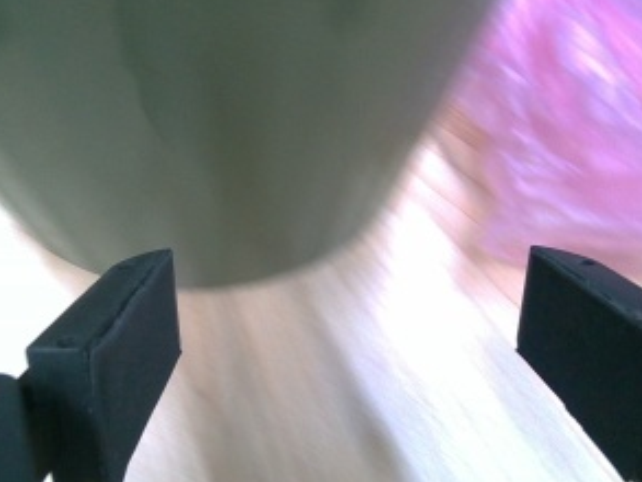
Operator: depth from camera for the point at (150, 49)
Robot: 7.7 centimetres.
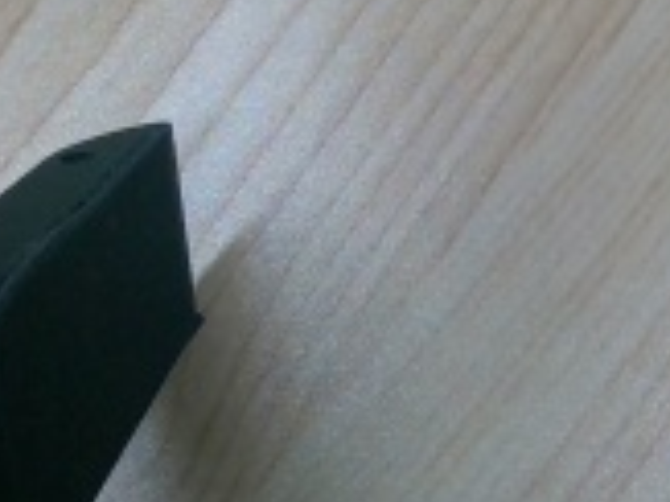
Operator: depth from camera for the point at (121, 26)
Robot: 12.1 centimetres.
